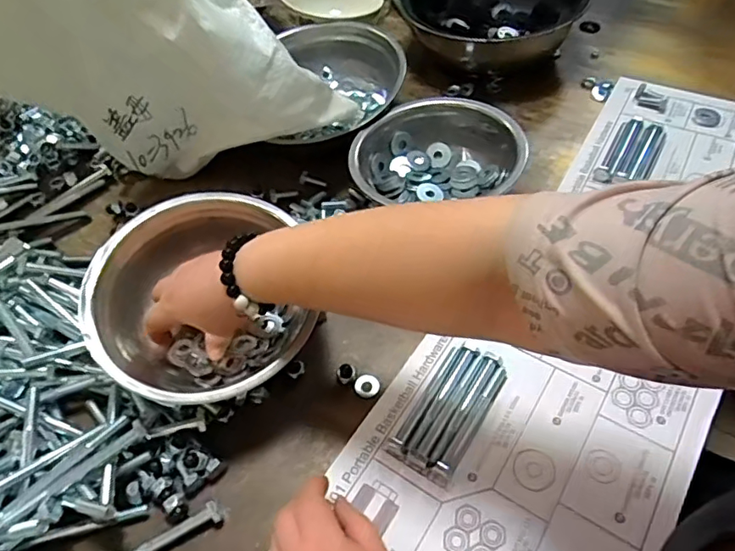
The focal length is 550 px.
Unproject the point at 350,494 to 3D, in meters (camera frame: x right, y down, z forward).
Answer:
(-0.013, 0.164, 0.411)

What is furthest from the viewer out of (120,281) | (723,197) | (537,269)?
(120,281)

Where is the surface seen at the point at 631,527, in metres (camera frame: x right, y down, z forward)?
(0.184, 0.175, 0.384)

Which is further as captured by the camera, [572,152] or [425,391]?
[572,152]

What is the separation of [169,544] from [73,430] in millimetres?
123

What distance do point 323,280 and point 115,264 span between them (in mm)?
235

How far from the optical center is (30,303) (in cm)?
50.3

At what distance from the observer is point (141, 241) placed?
0.482m

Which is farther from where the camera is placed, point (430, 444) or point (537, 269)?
point (430, 444)

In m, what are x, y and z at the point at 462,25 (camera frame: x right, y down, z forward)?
(0.139, -0.369, 0.802)

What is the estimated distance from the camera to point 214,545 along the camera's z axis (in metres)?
0.396

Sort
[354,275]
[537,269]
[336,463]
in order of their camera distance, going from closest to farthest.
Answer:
[537,269] → [354,275] → [336,463]

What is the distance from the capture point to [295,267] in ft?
1.165

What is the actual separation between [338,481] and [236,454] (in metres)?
0.085

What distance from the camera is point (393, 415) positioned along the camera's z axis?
0.447 m

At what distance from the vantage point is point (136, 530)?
40.3 centimetres

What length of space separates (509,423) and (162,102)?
0.457 m

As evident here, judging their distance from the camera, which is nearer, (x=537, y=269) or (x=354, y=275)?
(x=537, y=269)

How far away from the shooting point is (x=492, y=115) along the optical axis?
0.590m

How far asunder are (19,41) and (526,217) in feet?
1.583

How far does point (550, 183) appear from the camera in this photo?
0.621 m

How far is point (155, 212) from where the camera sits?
0.480 metres

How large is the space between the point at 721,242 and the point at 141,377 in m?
0.367
